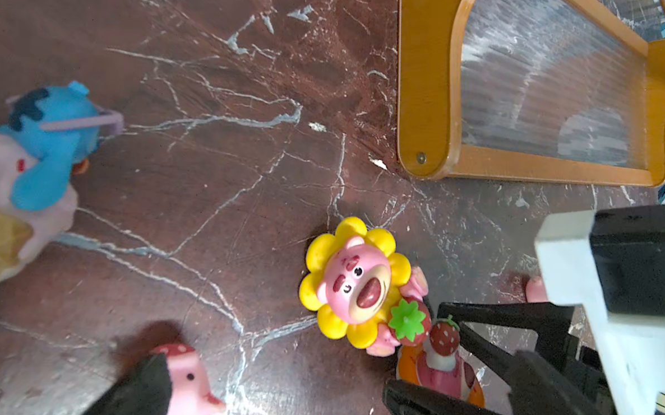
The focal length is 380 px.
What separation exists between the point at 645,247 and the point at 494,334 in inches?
8.26

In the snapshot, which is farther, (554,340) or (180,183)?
(554,340)

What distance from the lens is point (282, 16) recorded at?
185mm

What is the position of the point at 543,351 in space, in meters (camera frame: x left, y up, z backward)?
(-0.121, -0.076, -0.226)

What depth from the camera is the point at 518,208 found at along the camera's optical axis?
34.1 cm

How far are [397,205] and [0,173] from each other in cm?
19.4

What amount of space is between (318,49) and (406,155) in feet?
0.269

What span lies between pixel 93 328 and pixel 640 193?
2.292 feet

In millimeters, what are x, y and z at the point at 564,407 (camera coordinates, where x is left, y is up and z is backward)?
(-45, -36, -78)

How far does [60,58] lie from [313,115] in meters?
0.112

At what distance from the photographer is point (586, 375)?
0.188 m

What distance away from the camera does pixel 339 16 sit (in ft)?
0.677

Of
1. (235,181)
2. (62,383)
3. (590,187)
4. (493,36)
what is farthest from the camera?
(590,187)

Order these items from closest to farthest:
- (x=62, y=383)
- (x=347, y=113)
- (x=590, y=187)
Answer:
1. (x=62, y=383)
2. (x=347, y=113)
3. (x=590, y=187)

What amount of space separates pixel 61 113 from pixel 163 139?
50mm

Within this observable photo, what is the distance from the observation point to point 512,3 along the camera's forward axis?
31.0 cm

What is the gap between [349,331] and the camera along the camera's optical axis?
7.96 inches

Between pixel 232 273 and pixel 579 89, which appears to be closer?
pixel 232 273

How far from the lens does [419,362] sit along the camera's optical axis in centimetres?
23.0

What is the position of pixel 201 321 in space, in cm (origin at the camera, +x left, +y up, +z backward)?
(5.7, -4.5, -17.3)

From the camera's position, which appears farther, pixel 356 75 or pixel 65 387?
pixel 356 75

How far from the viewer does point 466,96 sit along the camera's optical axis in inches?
10.77

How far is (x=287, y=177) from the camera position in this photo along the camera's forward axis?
0.194 metres
